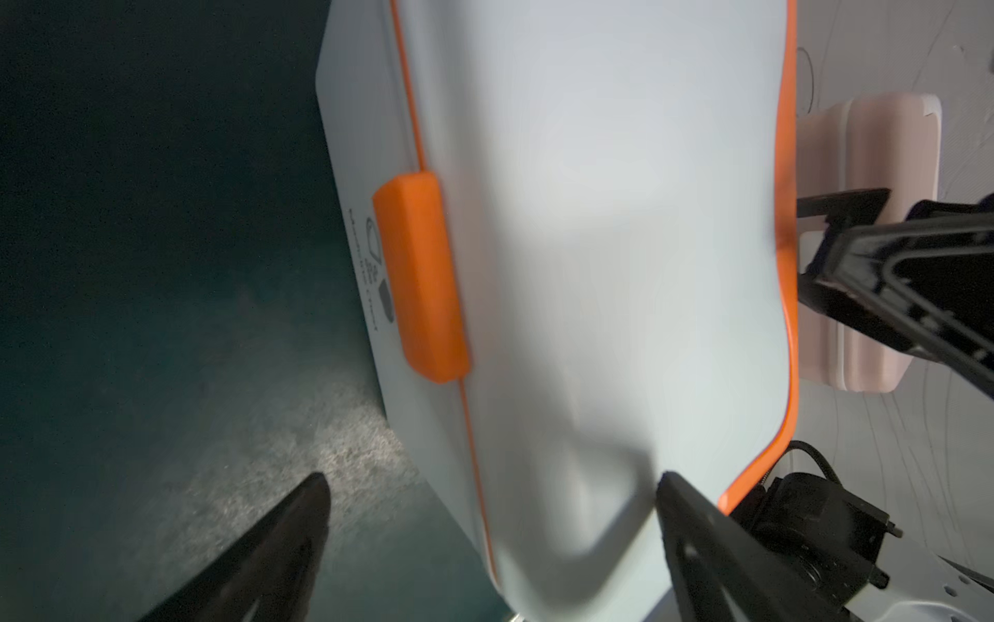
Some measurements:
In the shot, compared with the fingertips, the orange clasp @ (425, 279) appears higher.
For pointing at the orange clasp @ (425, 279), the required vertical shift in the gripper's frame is up.
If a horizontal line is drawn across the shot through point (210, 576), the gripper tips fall above it.
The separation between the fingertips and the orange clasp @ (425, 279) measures 6 centimetres.
